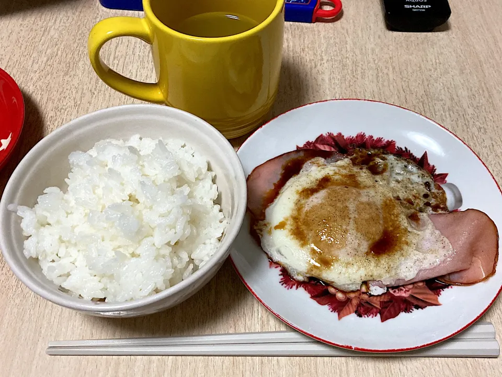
> Looking at the picture, what's the actual width of the fried egg at (355, 222)? I need it in m.
0.076 m.
> Looking at the picture, what's the actual width of the cooked white rice at (125, 220)? I need it in m.
0.101 m.
> How far from the camera would you say the brown tea in mug at (214, 24) is? I need it in m.
0.336 m.
> how long is the fried egg at (355, 222) actually, not in the image
I need it in m.
0.110 m.
> distance camera the fried egg at (355, 222)
I need it in m.
0.317 m.
> Say how far the cooked white rice at (125, 220) is from the brown tea in mug at (214, 24). I need it in m.
0.140 m.
